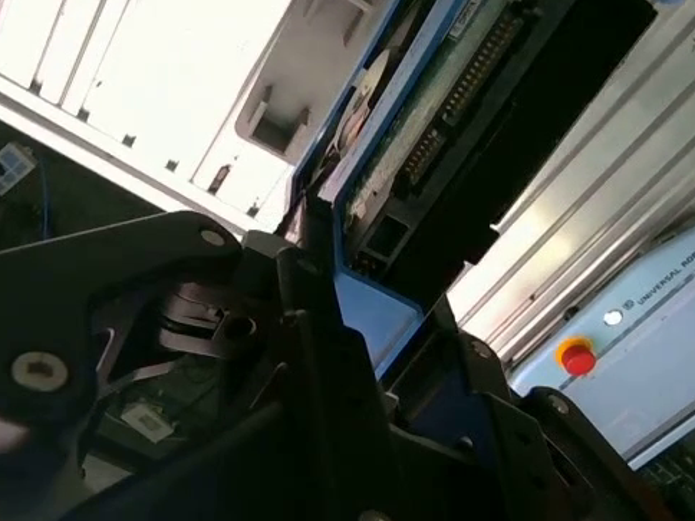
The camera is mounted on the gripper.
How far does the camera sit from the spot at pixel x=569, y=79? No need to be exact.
12 centimetres
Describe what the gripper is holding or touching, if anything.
The gripper is at the end of a blue-edged piece of equipment with electronic parts inside, and seems to be gripping it.
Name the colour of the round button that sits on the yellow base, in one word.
Red
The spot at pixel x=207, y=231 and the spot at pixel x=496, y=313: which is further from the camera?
the spot at pixel x=496, y=313
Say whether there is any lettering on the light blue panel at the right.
Yes, there is lettering on it.
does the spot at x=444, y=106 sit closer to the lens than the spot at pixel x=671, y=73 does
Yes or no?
yes
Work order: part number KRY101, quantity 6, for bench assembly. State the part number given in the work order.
The part number is KRY101.
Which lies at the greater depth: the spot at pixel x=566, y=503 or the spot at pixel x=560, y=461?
the spot at pixel x=560, y=461
